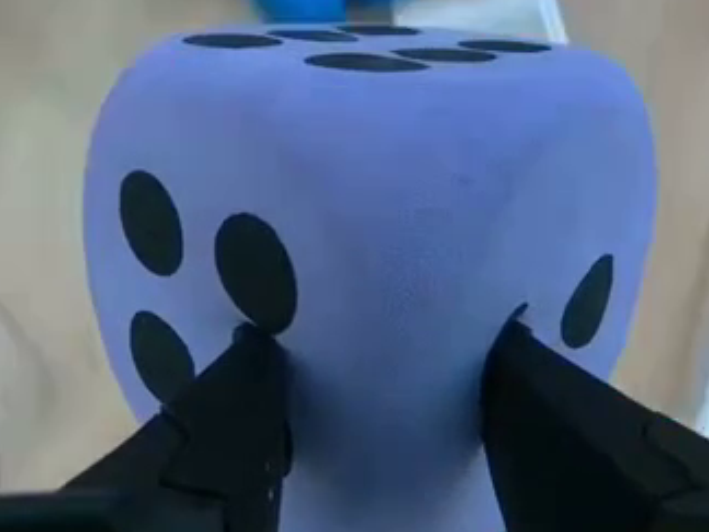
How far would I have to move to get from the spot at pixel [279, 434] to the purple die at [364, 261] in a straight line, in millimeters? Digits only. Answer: 22
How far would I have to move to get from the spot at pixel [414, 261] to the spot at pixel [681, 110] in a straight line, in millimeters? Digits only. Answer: 262
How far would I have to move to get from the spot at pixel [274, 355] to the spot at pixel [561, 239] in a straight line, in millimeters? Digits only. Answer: 44
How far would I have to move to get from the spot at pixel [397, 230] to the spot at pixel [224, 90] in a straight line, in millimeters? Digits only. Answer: 31
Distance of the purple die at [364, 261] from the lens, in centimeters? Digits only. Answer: 8.4
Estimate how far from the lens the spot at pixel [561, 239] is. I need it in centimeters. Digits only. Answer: 10.4
